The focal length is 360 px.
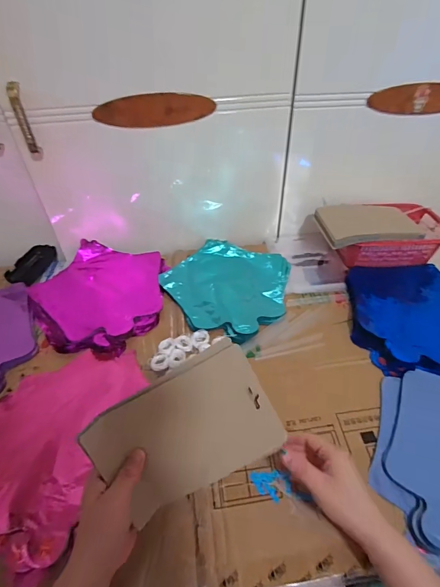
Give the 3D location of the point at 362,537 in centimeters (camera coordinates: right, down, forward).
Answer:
(14.0, 23.8, 34.9)

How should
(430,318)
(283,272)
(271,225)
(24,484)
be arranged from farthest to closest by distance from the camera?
(271,225) > (283,272) > (430,318) > (24,484)

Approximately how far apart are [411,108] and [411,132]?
1.69 inches

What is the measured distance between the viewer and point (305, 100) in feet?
2.037

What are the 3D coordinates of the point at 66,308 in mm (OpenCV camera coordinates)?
(-262, 25, 624)

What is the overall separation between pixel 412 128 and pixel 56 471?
780 mm

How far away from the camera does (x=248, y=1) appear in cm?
58.8

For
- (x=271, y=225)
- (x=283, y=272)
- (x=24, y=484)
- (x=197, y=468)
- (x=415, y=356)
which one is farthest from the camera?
(x=271, y=225)

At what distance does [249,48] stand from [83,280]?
0.511m

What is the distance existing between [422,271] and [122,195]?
600mm

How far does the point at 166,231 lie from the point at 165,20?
350 mm

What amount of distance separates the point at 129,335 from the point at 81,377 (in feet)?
0.310

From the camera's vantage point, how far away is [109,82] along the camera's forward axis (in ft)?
1.934

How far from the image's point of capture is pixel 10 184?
3.689 feet

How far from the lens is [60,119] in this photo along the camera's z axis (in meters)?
0.579

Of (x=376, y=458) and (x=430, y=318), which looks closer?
(x=376, y=458)

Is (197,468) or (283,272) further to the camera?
(283,272)

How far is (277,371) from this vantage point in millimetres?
543

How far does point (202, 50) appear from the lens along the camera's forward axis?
615 millimetres

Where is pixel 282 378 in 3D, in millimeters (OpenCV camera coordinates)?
(95, 126, 535)

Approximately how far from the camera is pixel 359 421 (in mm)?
486

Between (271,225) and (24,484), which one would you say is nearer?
(24,484)

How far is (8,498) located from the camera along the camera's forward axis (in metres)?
0.420
